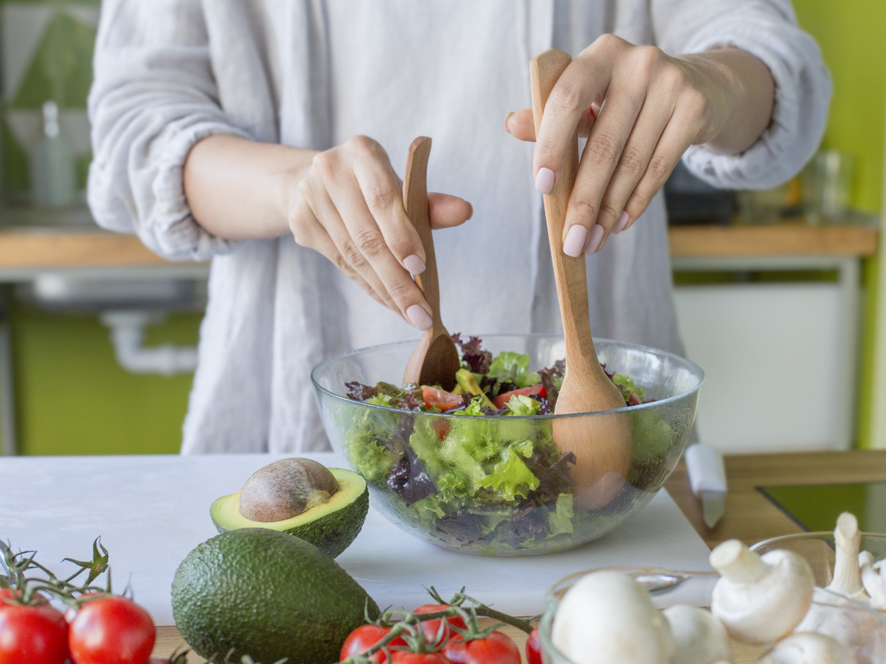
**Question:** What's the range from the camera to the glass bowl located at (509,450), in cm? A rough figure will do.
**Answer:** 81

**Question:** Which one is closer up, the halved avocado located at (311,523) or the whole avocado located at (267,599)?
**Answer:** whole avocado

**Question:** How far off is the wooden salad spoon located at (583,363) from whoever took this picture, in cm? A rough figure will do.
**Answer:** 87

**Question:** distance camera the spot at (354,224)
In cm, please. A rough figure will do.
**Answer:** 95

**Question:** In this picture, how far from the camera is the spot at (638,123), in cm? A rough figure will do.
**Answer:** 89

**Question:** Range to the spot at (585,202), in cm? A rough figure will do.
**Answer:** 86

**Question:** Range to the spot at (483,430), in cm? A rough figure will do.
**Answer:** 80

